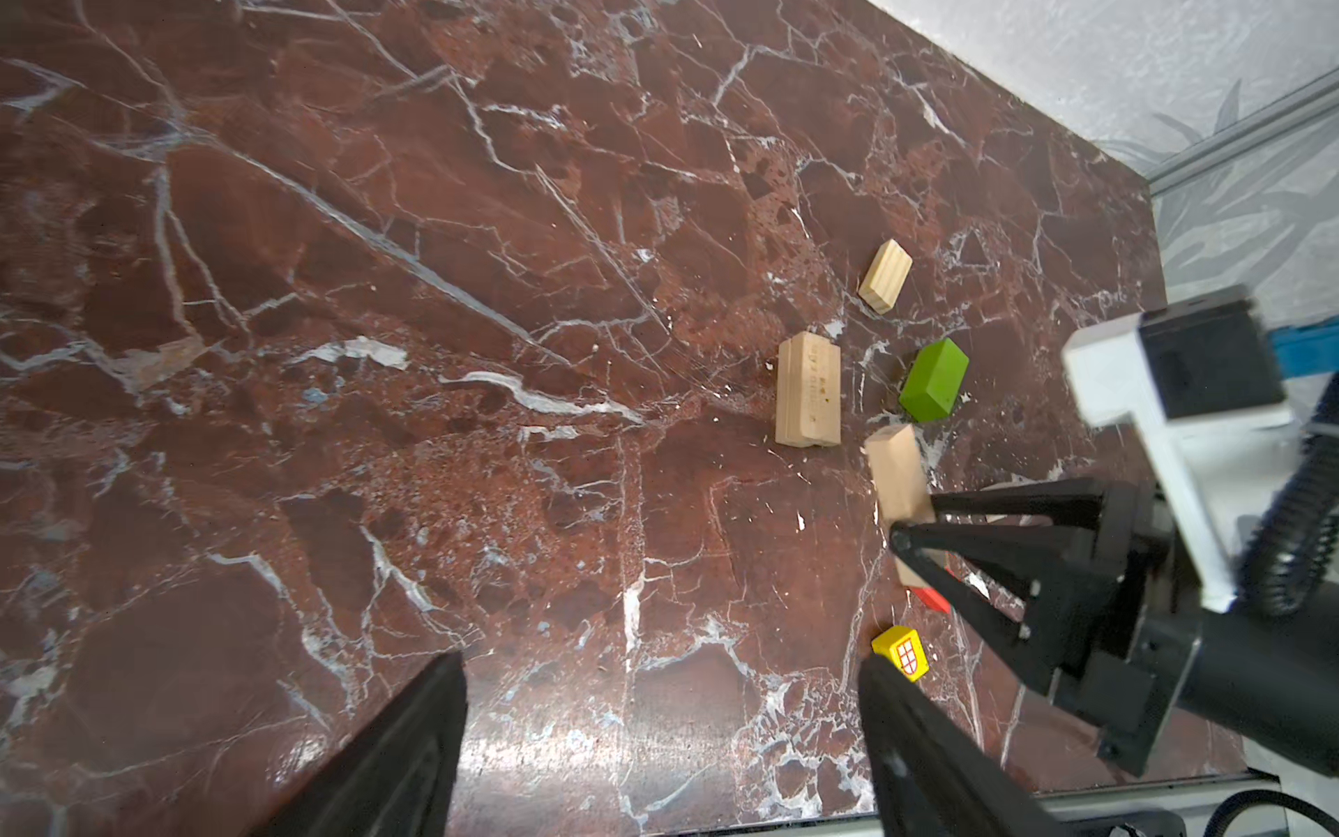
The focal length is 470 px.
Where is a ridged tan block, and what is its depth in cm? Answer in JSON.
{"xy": [884, 276], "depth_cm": 41.5}
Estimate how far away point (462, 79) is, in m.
0.317
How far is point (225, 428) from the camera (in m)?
0.237
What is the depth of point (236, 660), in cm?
22.2
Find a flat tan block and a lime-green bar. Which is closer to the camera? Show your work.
Flat tan block: at (807, 395), depth ≈ 34.1 cm
Lime-green bar: at (935, 381), depth ≈ 39.4 cm
Compare the depths: 34.1 < 39.4
Closer to the camera: flat tan block
